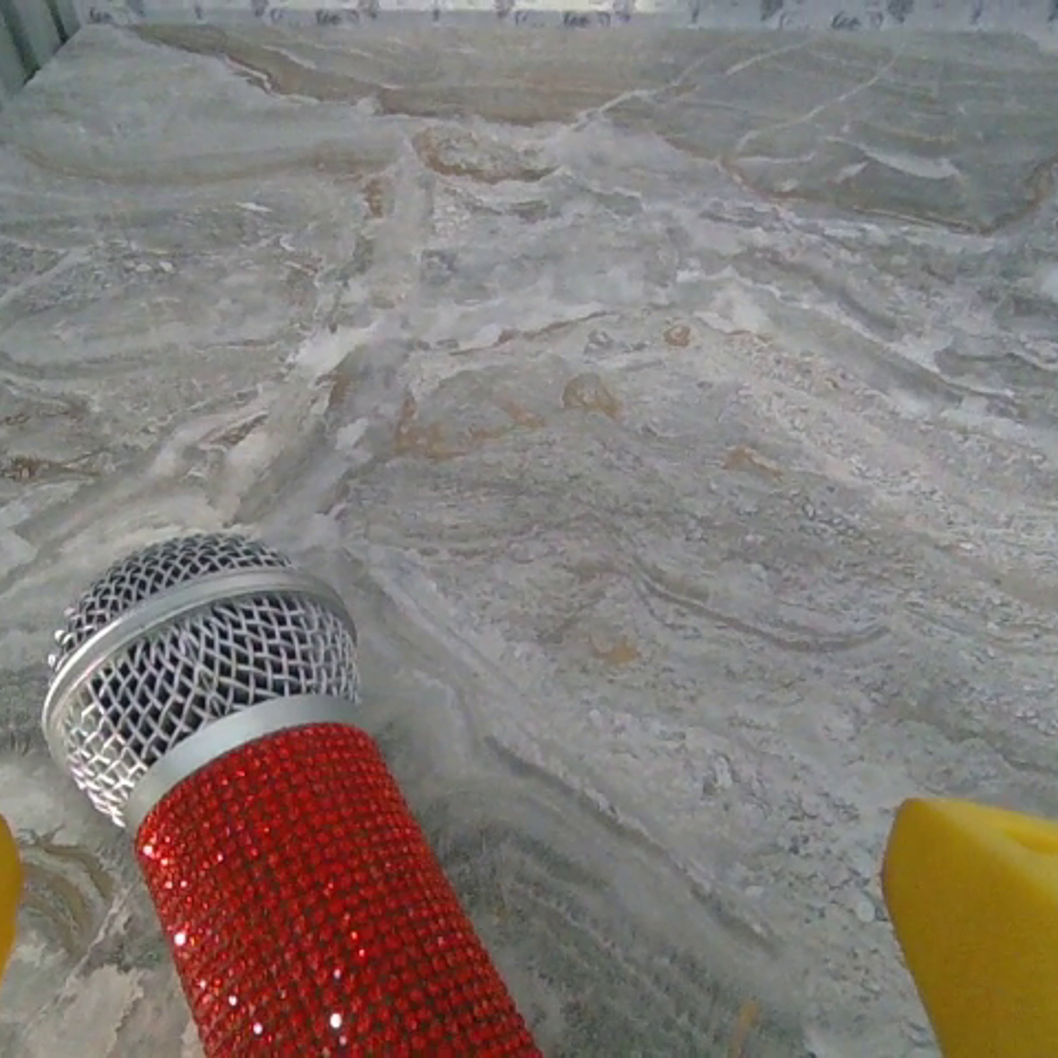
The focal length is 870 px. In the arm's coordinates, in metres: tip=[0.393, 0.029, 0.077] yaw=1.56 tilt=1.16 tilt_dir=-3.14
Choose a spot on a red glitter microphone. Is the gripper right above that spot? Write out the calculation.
Red glitter microphone: at (311, 882)
Going straight down, the gripper lands at: (450, 924)
Gap right in the picture ≈ -0.018 m
Gap up in the picture ≈ 0.004 m
Picture right, in the arm's axes = (cos(yaw), sin(yaw)) = (cos(1.56), sin(1.56)) = (0.011, 1.000)
Picture up, in the arm's axes = (-sin(yaw), cos(yaw)) = (-1.000, 0.011)
Move = gap right · picture right + gap up · picture up = -0.018 · (0.011, 1.000) + 0.004 · (-1.000, 0.011) = (-0.004, -0.018) m
Goal = tip + move = (0.393, 0.029) + (-0.004, -0.018) = (0.389, 0.011) m
Length of the move = √((-0.004)² + (-0.018)²) = 0.018 m
Lined up (within 0.02 m)? 0.018 < 0.02, so yes
